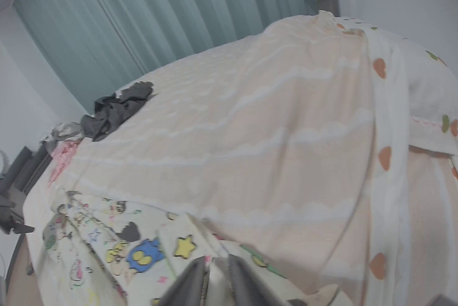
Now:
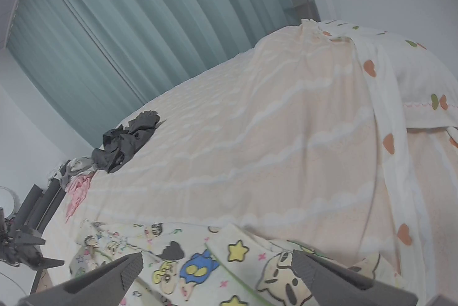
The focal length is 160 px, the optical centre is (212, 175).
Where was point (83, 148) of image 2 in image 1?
[78, 113]
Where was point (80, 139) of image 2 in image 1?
[77, 104]
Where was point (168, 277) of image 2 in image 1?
[119, 258]
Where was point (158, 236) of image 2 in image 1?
[120, 214]
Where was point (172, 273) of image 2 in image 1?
[122, 255]
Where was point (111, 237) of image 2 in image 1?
[80, 208]
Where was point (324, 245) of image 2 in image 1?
[282, 259]
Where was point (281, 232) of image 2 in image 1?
[240, 233]
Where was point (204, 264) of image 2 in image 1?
[150, 253]
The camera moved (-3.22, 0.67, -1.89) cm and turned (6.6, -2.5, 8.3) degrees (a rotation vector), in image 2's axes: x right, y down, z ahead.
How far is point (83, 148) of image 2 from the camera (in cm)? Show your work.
Match in image 1: (78, 113)
Lens distortion: too large to triangulate
Depth by eye ≈ 224.5 cm
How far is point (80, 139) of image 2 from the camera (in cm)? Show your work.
Match in image 1: (77, 104)
Lens distortion: too large to triangulate
Depth by eye ≈ 219.3 cm
